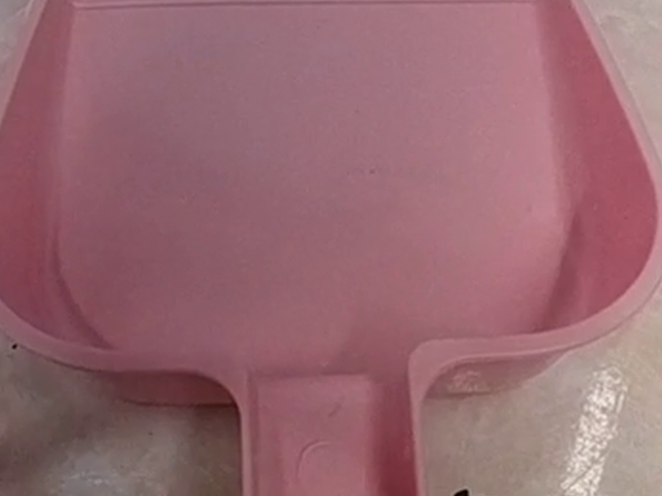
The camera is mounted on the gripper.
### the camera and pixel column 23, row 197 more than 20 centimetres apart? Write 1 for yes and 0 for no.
0

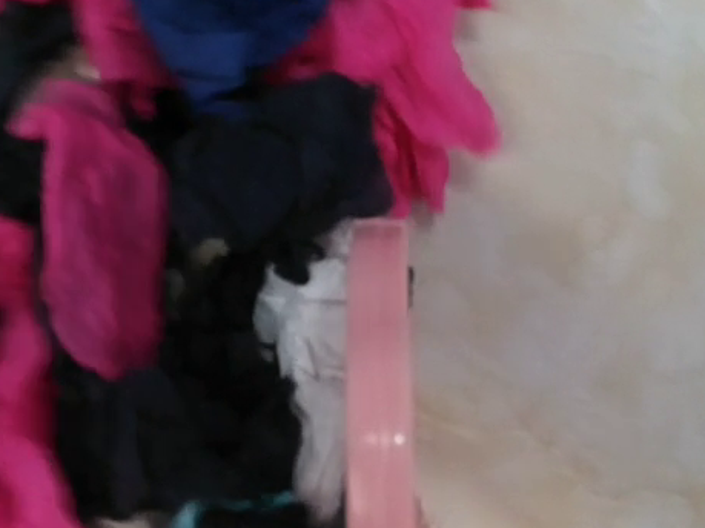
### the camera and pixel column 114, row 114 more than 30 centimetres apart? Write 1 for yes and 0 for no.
0

